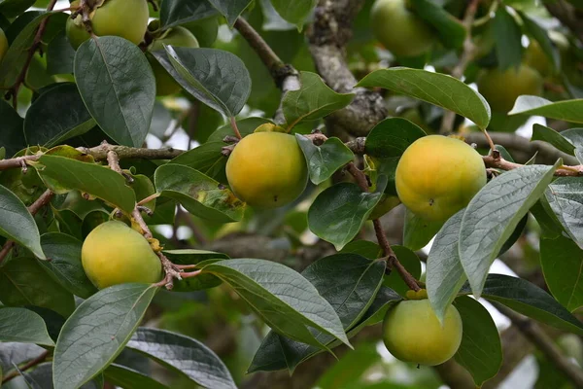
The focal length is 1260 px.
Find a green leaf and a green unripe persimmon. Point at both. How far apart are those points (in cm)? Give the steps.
Green leaf: pixel (280, 298), depth ≈ 78.0 cm
Green unripe persimmon: pixel (438, 176), depth ≈ 81.4 cm
Offset in the image plane ≈ 12.7 cm
Depth offset = 81.4 - 78.0 = 3.4 cm
Straight-line distance = √(offset in the image plane² + depth offset²) = √(12.7² + 3.4²) = 13.1 cm
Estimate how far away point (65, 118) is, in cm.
99.7
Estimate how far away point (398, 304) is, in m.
0.88
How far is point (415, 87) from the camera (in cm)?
84.4
